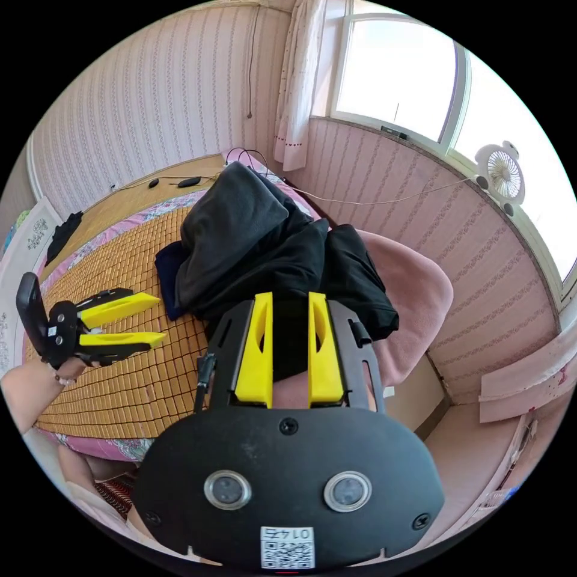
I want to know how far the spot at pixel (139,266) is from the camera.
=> 489 millimeters.
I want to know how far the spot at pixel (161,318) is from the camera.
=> 399 millimeters.
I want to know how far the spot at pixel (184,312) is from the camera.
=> 408 millimeters.
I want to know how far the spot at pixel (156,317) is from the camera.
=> 400 millimeters.
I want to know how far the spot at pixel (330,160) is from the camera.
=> 1189 millimeters.
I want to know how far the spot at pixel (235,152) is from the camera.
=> 1241 millimeters.
